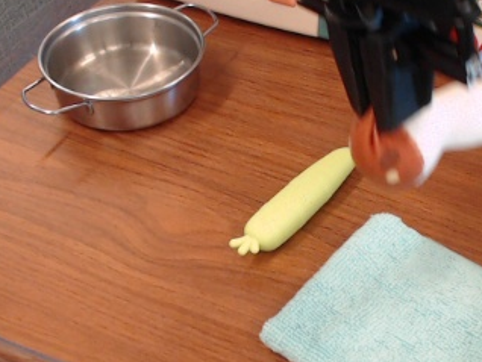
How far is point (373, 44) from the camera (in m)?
0.348
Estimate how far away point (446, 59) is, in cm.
33.3
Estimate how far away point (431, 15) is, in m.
0.321
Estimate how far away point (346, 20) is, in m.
0.361
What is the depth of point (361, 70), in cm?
37.6
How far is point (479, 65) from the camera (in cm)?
33.1
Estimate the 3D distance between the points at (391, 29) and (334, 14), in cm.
2.9
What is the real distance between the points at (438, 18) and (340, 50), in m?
0.061
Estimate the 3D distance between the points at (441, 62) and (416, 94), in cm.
4.2
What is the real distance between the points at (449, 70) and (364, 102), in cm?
5.8
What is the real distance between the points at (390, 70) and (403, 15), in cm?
2.1
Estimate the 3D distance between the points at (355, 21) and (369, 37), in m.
0.015
